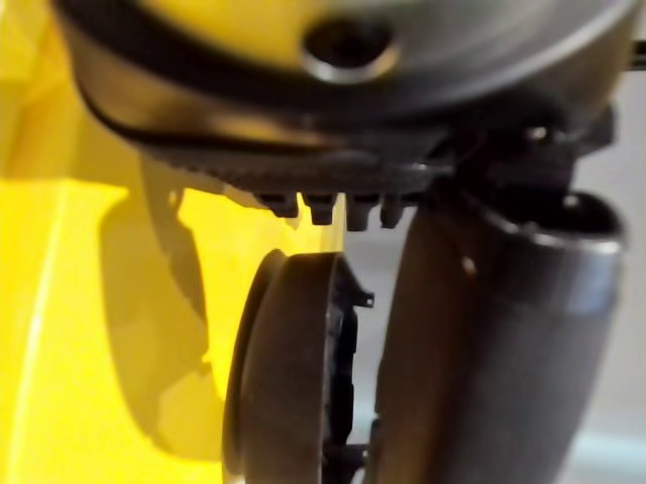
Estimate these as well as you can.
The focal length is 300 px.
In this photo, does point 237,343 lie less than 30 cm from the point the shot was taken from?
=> Yes.
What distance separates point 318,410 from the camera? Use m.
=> 0.12 m.
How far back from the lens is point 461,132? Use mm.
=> 49 mm.
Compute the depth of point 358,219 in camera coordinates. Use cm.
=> 12 cm.
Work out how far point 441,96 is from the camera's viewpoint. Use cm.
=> 4 cm.
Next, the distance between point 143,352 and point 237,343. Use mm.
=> 50 mm.
